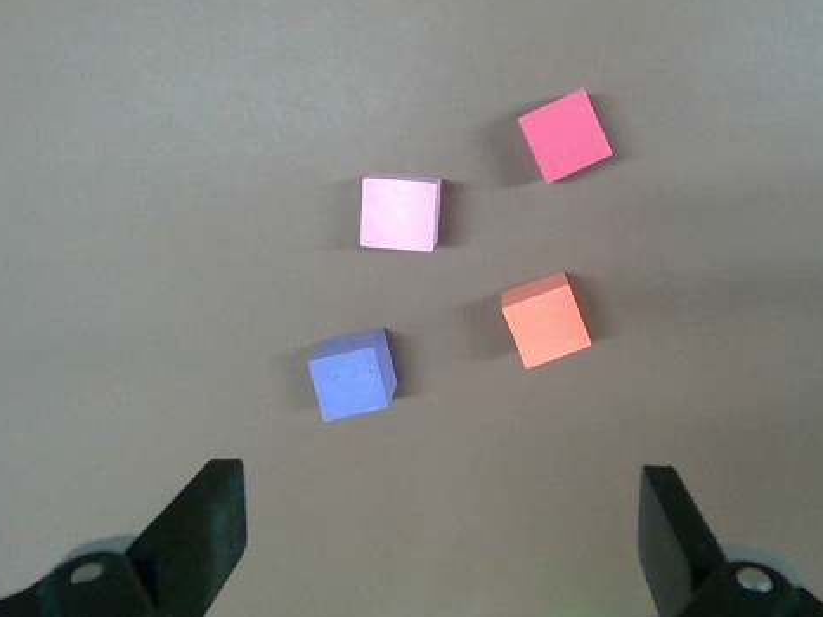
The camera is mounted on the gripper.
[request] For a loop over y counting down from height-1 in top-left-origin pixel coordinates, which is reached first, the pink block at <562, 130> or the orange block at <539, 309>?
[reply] The orange block
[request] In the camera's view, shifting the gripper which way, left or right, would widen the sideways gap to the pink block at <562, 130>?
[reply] Left
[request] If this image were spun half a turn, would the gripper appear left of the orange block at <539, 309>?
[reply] No
